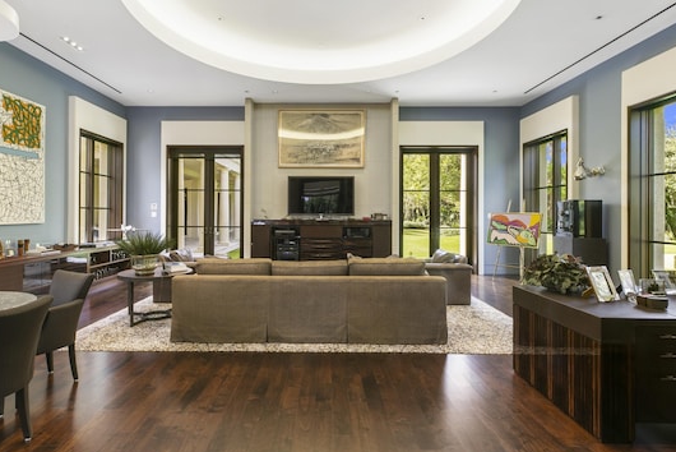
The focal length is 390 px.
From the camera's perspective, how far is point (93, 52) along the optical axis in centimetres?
537

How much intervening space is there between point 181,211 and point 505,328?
699 cm

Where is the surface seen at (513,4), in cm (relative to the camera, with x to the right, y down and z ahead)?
(200, -254, 443)

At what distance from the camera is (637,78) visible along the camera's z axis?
5288mm

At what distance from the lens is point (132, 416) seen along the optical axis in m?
2.56

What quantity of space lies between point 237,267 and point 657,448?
3458mm

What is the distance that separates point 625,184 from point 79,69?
27.7 feet

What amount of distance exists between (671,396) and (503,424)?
38.6 inches

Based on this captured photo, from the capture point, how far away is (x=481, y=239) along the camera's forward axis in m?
8.55

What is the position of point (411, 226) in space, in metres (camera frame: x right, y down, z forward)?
(1.62, 0.00, 8.73)

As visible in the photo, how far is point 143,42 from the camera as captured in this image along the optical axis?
199 inches

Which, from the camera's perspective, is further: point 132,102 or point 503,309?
point 132,102

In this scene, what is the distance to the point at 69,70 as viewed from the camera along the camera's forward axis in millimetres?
6001

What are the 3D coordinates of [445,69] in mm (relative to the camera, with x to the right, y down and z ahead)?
(1719, -2518, 6191)

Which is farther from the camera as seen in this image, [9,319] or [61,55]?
[61,55]

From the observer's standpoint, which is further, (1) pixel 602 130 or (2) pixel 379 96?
(2) pixel 379 96

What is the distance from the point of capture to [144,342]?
3907 mm

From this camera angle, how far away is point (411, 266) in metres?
4.13

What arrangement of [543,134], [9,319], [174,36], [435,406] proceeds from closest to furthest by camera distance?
[9,319] < [435,406] < [174,36] < [543,134]

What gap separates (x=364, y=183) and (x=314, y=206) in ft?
3.96

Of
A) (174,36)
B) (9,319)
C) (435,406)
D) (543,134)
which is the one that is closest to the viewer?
(9,319)

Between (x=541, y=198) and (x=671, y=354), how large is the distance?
607cm

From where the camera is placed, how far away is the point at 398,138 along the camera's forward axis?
27.0 ft
